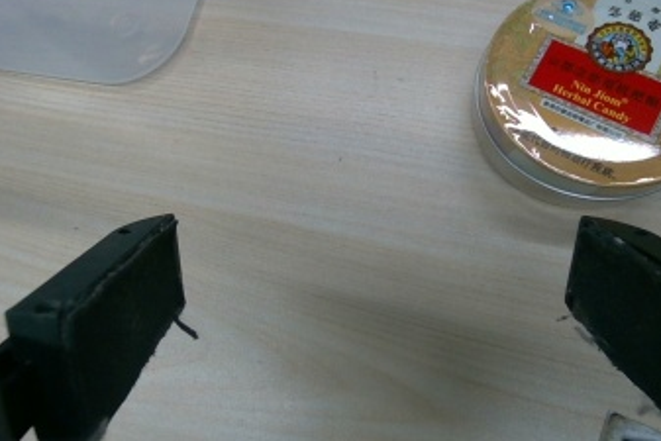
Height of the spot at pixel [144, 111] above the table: 0.0 centimeters
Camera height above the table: 14.3 centimeters
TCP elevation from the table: 3.3 centimeters
